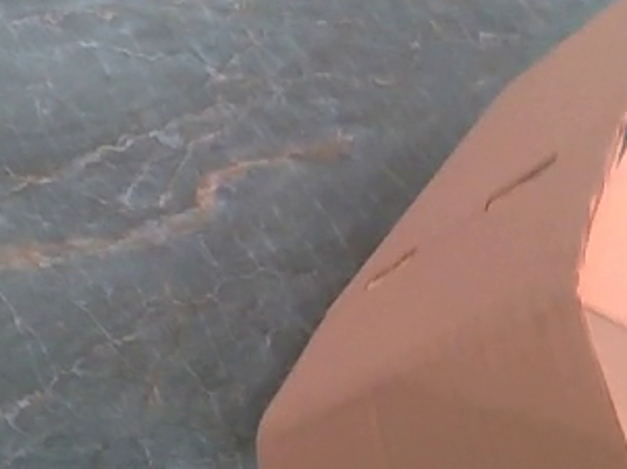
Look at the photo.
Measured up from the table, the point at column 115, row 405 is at 0 inches.
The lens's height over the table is 9 inches.
